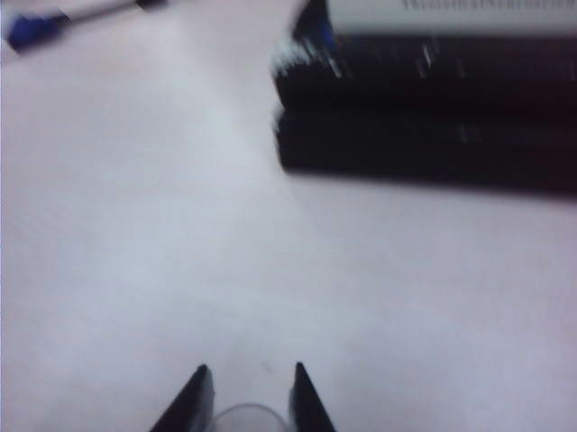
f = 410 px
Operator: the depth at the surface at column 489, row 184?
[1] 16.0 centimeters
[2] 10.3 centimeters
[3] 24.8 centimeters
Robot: 1
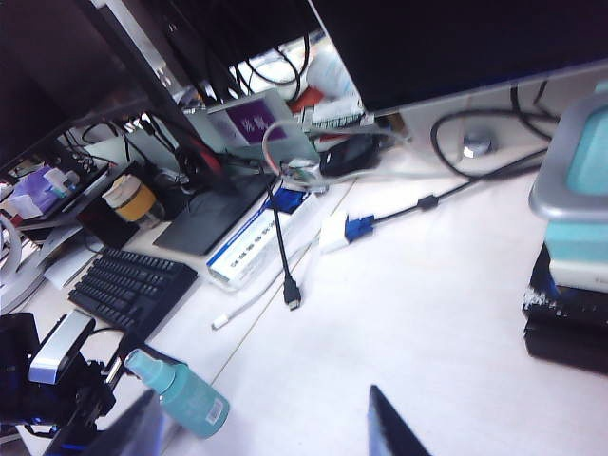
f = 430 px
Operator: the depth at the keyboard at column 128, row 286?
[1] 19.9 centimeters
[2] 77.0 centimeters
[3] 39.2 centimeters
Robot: 2
